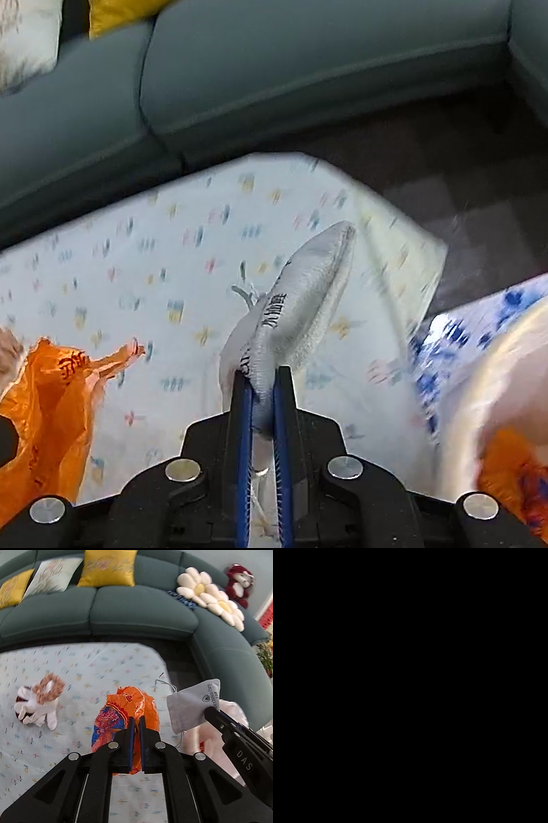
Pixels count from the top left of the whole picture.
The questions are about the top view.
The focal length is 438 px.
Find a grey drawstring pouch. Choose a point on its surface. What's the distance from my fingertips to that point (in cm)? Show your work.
Where the fingertips would meet: at (266, 398), depth ≈ 12.9 cm
Grey drawstring pouch: at (303, 289), depth ≈ 13.2 cm
Forward = object depth - fingertip depth = 13.2 - 12.9 = 0.3 cm
Right of the fingertips ≈ 1.1 cm
Down from the fingertips ≈ -3.3 cm
Total distance = √(forward² + right² + down²) = √(0.3² + 1.1² + (-3.3)²) = 3.5 cm
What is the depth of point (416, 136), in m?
0.94
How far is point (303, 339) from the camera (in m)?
0.13
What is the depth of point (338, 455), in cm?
8.7
